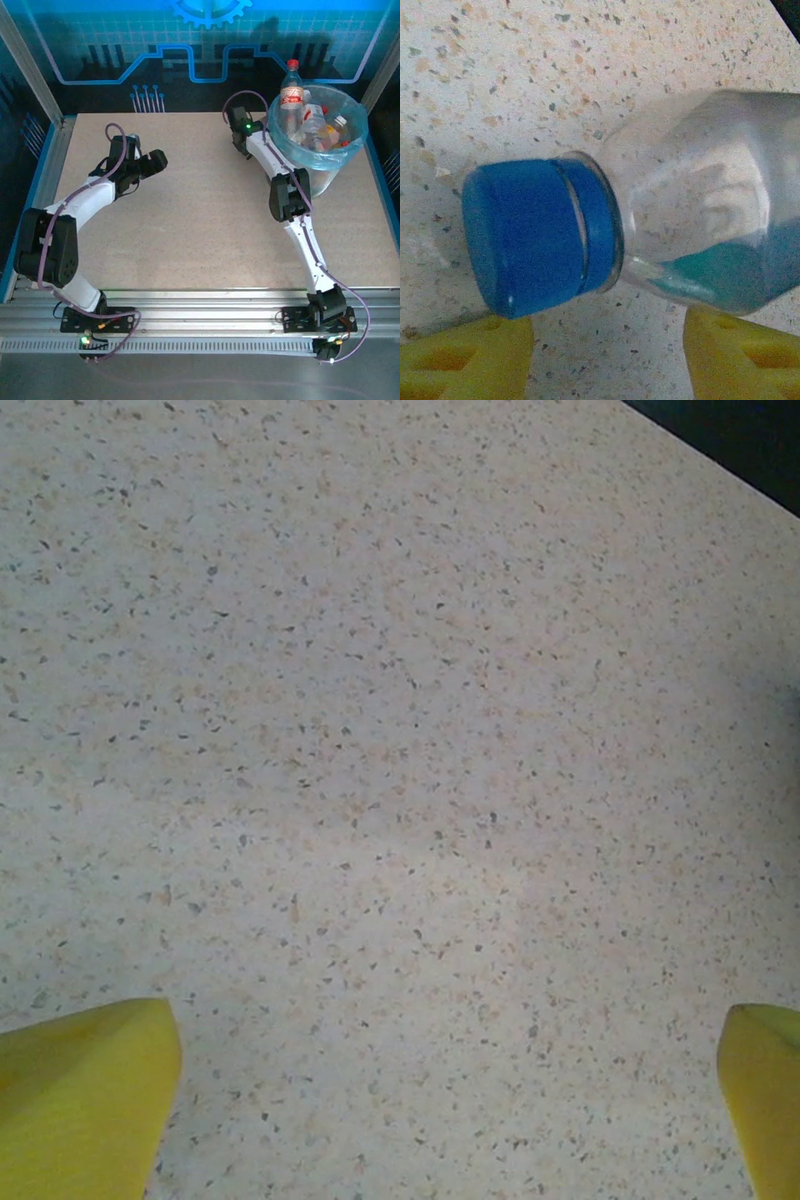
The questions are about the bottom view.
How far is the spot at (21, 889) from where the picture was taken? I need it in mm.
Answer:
Roughly 186 mm
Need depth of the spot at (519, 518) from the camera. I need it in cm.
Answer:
Roughly 30.5 cm
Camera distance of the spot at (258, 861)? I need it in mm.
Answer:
Roughly 216 mm
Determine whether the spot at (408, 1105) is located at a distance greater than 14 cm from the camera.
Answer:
Yes
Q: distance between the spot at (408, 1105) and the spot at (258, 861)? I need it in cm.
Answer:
Roughly 9.6 cm
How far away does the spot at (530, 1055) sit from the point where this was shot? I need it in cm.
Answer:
Roughly 24.2 cm
